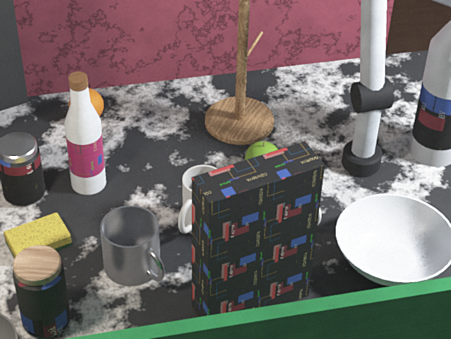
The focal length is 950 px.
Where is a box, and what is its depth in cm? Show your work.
Position in the image: (255, 231)
Edges: (192, 229), (316, 229)
Size in the image = 316 - 192 = 124 px
Actual size ≈ 18.7 cm
Depth = focal length * actual size / size in the image = 950 * 18.7 / 124 = 143.3 cm
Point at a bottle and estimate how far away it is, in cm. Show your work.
Position in the image: (84, 139)
Edges: (65, 135), (101, 131)
Size in the image = sqrt((101 - 65)^2 + (135 - 131)^2) = 36 px
Actual size ≈ 5.9 cm
Depth = focal length * actual size / size in the image = 950 * 5.9 / 36 = 155.7 cm
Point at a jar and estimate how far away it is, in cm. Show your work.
Position in the image: (21, 169)
Edges: (15, 132), (25, 204)
Size in the image = sqrt((25 - 15)^2 + (204 - 132)^2) = 73 px
Actual size ≈ 12.5 cm
Depth = focal length * actual size / size in the image = 950 * 12.5 / 73 = 162.7 cm
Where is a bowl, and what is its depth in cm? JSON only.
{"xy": [394, 239], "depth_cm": 158.1}
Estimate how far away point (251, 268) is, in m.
1.378
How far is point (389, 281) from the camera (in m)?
1.447
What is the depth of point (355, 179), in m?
1.691
